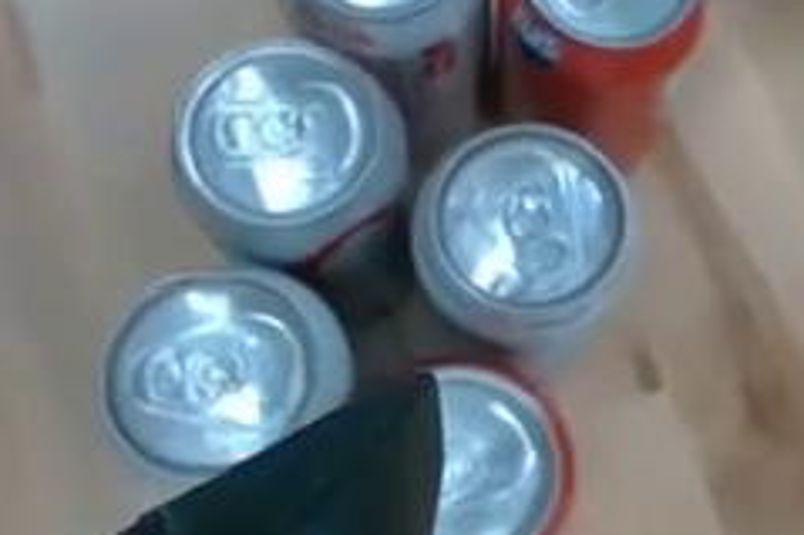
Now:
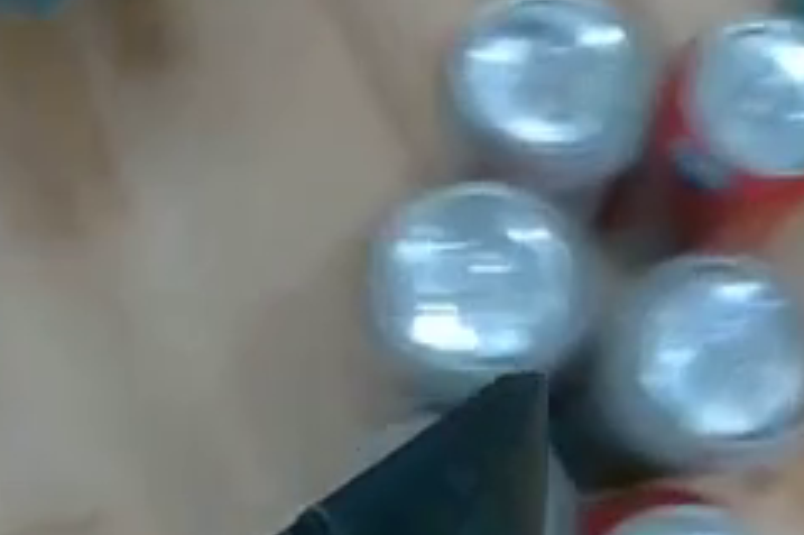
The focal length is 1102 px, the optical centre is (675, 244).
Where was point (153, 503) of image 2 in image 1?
[46, 363]
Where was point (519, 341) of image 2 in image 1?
[325, 196]
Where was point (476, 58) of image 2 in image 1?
out of view
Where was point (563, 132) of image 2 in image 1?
out of view
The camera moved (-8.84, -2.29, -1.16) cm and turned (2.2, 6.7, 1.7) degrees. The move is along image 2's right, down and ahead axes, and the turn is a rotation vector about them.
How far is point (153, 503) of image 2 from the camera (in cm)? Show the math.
Match in image 1: (46, 363)
Lens distortion: small
With the camera's turn undone = (46, 363) rotated by (-2.2, -6.7, -1.7) degrees = (-137, 440)
Parallax in x = -137 - 153 = -290 px
Pixels from centre = -137 - 675 = -812 px
Depth = (focal length · move right - pixels from centre · move ahead) / parallax = (1102 · (-8.84) - (-812) · (-1.16)) / (-290) = (-9741.68 - 941.92) / (-290) = -10683.6 / (-290) = 36.8 cm
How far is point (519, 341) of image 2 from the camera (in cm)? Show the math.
Match in image 1: (325, 196)
Lens distortion: small
With the camera's turn undone = (325, 196) rotated by (-2.2, -6.7, -1.7) degrees = (177, 250)
Parallax in x = 177 - 519 = -342 px
Pixels from centre = 177 - 675 = -498 px
Depth = (focal length · move right - pixels from centre · move ahead) / parallax = (1102 · (-8.84) - (-498) · (-1.16)) / (-342) = (-9741.68 - 577.68) / (-342) = -10319.36 / (-342) = 30.2 cm
